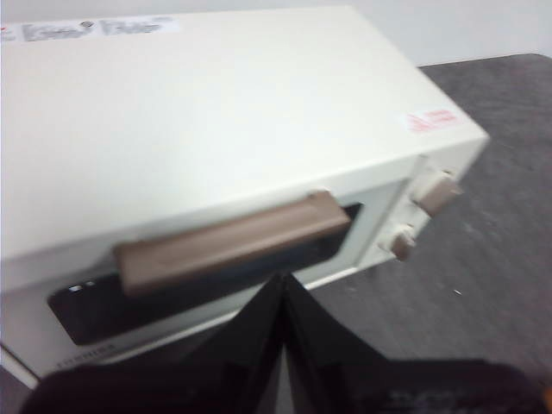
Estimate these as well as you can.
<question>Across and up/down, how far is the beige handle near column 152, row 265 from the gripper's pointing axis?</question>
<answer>6.9 centimeters to the left and 2.8 centimeters down.</answer>
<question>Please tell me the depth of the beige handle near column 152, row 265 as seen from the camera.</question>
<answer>20.3 centimeters.</answer>
